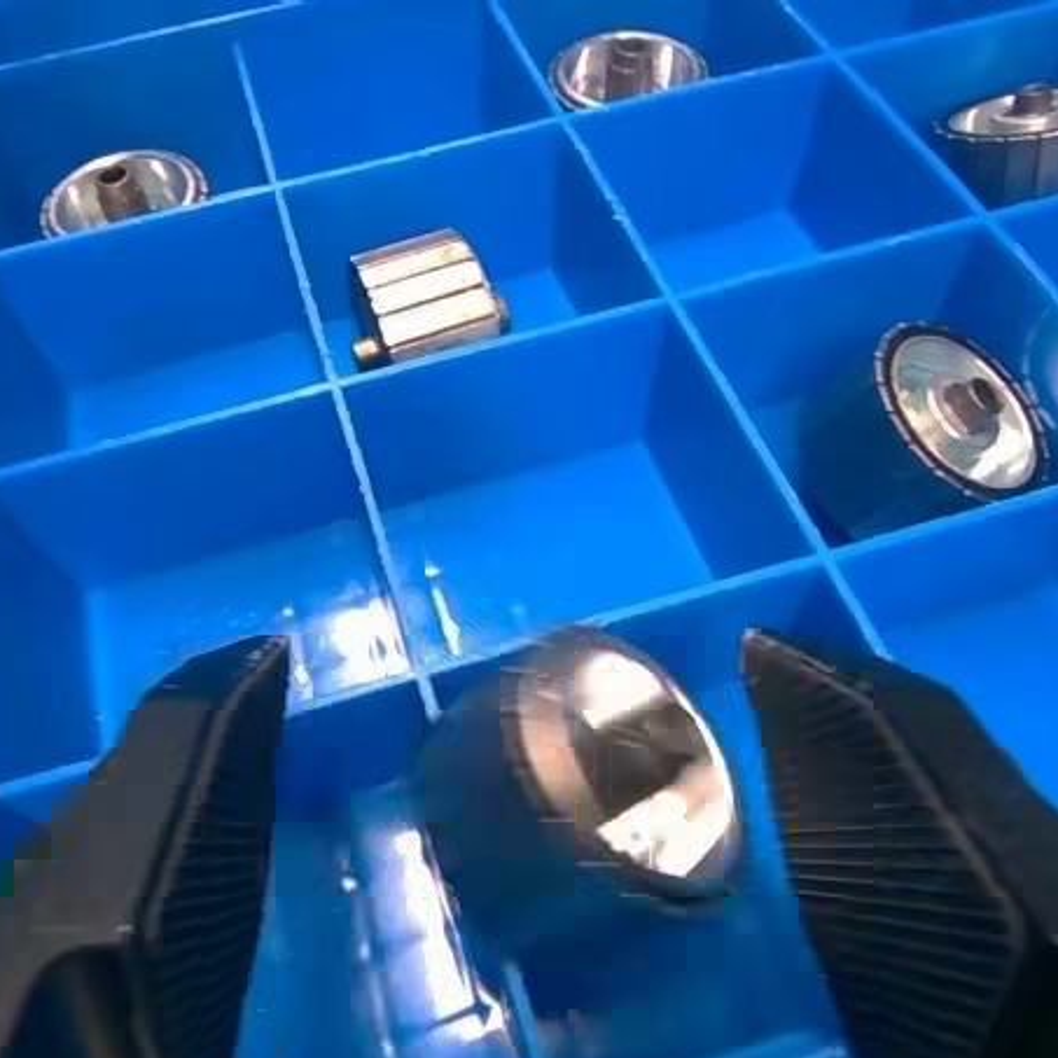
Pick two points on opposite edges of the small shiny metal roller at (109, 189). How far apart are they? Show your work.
Physical span ≈ 3.1 cm
Opposite edges: (43, 205), (197, 168)
Span in pixels = √((197 − 43)² + (205 − 168)²) = 158 px
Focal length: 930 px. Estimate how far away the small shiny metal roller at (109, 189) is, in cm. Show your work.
Distance = focal length × physical span ÷ span in pixels = 930 × 3.1 ÷ 158 = 18.2 cm
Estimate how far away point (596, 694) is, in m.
0.10
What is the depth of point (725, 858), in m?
0.10
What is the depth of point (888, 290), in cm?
15.2
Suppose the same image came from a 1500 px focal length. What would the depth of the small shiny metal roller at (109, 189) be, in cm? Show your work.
Distance = focal length × physical span ÷ span in pixels = 1500 × 3.1 ÷ 158 = 29.4 cm
